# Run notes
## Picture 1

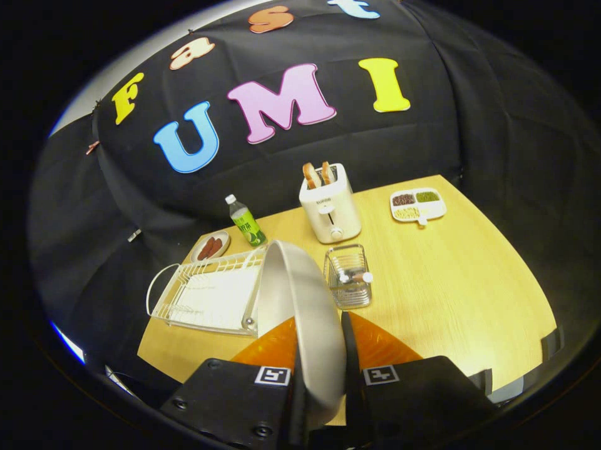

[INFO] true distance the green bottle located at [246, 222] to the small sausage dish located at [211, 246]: 26.3 cm
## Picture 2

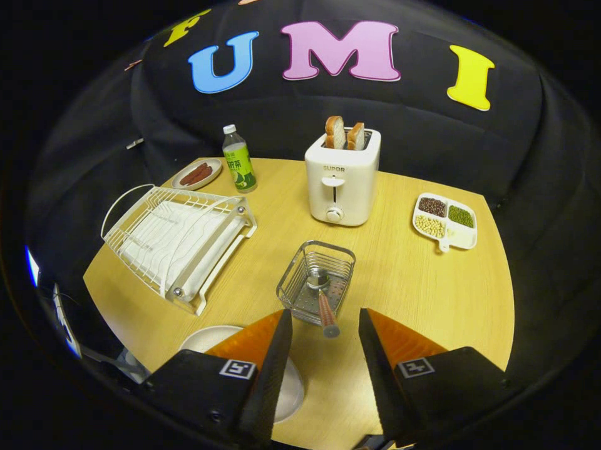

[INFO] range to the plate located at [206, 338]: 25.6 cm
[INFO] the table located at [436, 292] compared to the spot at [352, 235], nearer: the table located at [436, 292]
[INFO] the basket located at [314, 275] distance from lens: 30.2 cm
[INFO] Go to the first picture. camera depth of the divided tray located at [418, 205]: 48.9 cm
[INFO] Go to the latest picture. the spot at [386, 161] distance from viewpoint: 62.4 cm
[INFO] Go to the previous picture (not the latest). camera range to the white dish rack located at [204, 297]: 53.0 cm
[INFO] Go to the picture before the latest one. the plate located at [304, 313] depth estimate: 9.8 cm
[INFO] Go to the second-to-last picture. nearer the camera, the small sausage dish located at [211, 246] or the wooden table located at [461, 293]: the wooden table
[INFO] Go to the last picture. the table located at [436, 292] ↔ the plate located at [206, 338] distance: 38.4 cm
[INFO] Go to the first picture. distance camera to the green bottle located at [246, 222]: 61.3 cm
